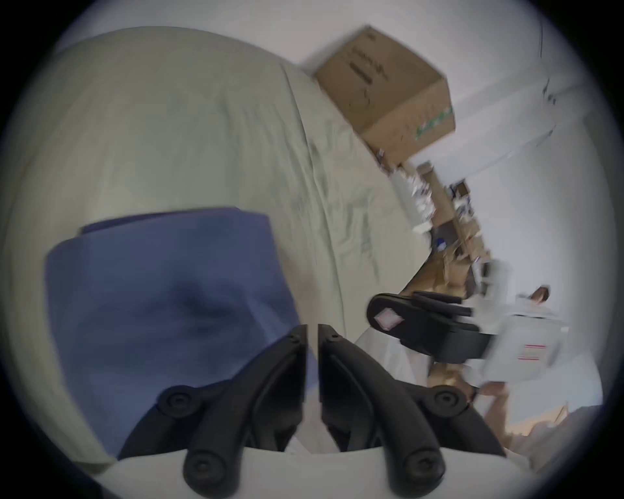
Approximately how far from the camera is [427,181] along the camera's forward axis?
1467 millimetres

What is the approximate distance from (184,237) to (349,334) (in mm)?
249

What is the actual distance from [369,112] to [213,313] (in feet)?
2.926

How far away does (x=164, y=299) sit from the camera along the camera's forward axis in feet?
0.391

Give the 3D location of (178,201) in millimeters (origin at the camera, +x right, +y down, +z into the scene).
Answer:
(-138, -51, 154)

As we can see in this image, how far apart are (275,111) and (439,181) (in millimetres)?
1750

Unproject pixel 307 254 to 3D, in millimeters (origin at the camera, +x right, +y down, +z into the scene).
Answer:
(-6, 6, 251)

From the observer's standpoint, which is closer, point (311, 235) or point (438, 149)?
point (311, 235)

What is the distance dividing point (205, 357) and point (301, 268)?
0.152m

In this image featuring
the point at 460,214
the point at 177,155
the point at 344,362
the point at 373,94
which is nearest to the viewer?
the point at 344,362

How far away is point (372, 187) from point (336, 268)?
37.7 centimetres

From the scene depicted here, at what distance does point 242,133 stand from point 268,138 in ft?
0.170

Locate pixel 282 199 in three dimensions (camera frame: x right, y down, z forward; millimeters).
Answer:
(-42, -72, 255)

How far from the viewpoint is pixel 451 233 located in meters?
2.072

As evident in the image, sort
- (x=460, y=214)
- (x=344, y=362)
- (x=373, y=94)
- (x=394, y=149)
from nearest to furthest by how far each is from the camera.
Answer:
(x=344, y=362), (x=373, y=94), (x=394, y=149), (x=460, y=214)

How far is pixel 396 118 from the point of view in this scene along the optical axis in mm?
616

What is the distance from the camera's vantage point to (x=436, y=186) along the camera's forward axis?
56.26 inches

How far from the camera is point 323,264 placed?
26.5 cm

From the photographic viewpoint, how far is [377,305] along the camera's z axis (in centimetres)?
16.9

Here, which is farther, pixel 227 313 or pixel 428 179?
pixel 428 179

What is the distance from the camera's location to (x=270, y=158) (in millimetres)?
268

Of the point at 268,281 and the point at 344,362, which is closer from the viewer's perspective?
the point at 344,362

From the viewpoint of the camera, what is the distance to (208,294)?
0.146 meters
